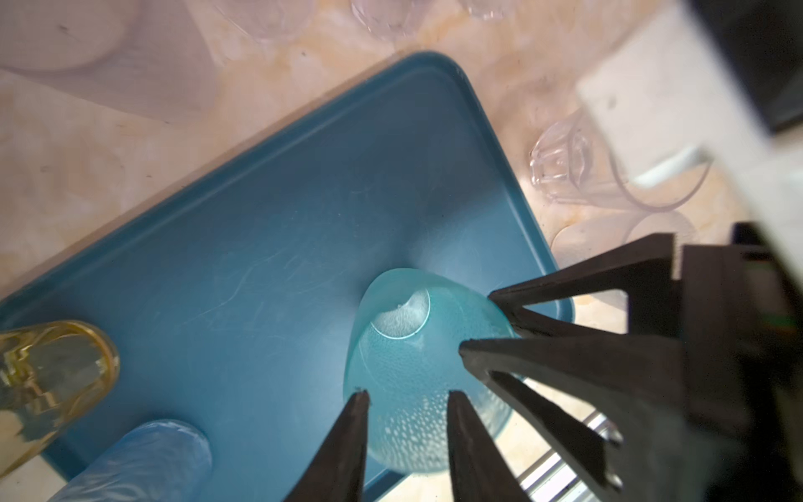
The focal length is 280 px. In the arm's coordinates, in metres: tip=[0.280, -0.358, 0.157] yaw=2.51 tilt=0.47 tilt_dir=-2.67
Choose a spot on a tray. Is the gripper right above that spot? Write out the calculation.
Tray: pixel (221, 288)
Where the gripper would land: (367, 304)
Error right in the picture ≈ -0.106 m
Error up in the picture ≈ 0.016 m
Picture right, in the arm's axes = (cos(yaw), sin(yaw)) = (cos(2.51), sin(2.51)) = (-0.807, 0.590)
Picture up, in the arm's axes = (-sin(yaw), cos(yaw)) = (-0.590, -0.807)
Move = error right × picture right + error up × picture up = -0.106 × (-0.807, 0.590) + 0.016 × (-0.590, -0.807) = (0.076, -0.075) m
Goal = tip + move = (0.280, -0.358) + (0.076, -0.075) = (0.356, -0.433) m
Distance to move = √(0.076² + (-0.075)²) = 0.107 m
Lined up (within 0.02 m)? 0.107 ≥ 0.02, so no
